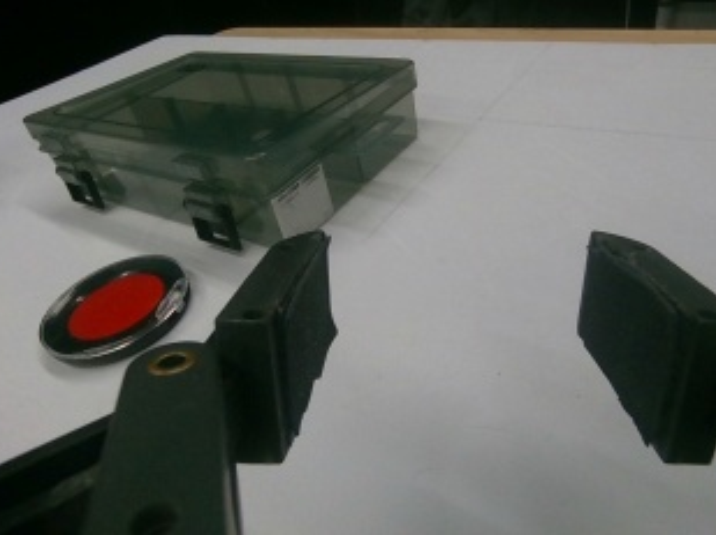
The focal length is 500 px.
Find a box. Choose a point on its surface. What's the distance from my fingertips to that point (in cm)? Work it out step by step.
Where the fingertips would meet: pixel (455, 295), depth: about 11.2 cm
Box: pixel (142, 149), depth: about 24.1 cm
Forward = object depth - fingertip depth = 24.1 - 11.2 = 12.9 cm
Right of the fingertips: about -14.0 cm
Down from the fingertips: about -6.1 cm
Total distance = sqrt(forward^2 + right^2 + down^2) = sqrt(12.9^2 + (-14.0)^2 + (-6.1)^2) = 20.0 cm
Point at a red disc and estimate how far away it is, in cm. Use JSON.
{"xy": [114, 309], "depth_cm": 21.4}
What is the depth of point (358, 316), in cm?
20.1
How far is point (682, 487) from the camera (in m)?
0.135
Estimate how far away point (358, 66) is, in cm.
30.4
